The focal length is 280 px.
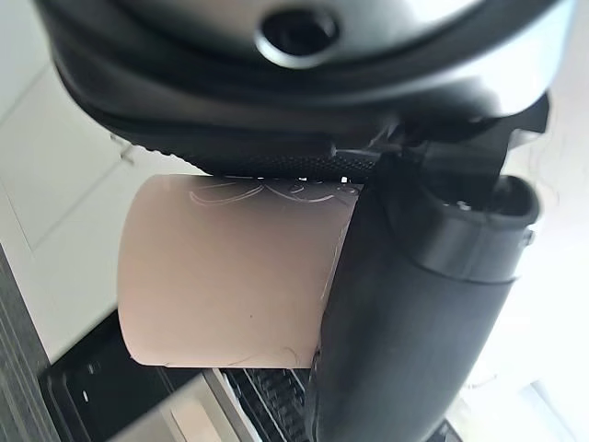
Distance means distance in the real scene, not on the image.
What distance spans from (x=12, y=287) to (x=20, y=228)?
15.6 cm

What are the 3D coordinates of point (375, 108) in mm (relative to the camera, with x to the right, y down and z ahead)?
(12, -22, 49)

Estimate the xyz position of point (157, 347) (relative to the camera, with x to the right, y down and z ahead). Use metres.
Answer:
(-0.047, 0.037, 0.087)

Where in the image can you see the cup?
[221, 275]

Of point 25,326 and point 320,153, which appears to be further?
point 25,326

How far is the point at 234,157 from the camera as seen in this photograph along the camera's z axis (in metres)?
0.071

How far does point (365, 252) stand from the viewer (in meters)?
0.067

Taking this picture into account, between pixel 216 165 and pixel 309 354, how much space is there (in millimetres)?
65

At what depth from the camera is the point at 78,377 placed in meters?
0.338

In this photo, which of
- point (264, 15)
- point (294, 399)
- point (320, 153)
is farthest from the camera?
point (294, 399)

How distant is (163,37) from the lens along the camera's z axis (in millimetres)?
44

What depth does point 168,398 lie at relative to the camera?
29.9cm

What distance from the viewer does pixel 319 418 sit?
0.087 metres

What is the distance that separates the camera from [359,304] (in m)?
0.070

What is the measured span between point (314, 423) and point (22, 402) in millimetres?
882

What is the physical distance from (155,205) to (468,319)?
0.305 feet

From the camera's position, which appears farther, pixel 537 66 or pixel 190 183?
pixel 190 183

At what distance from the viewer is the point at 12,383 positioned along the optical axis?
60.9 cm
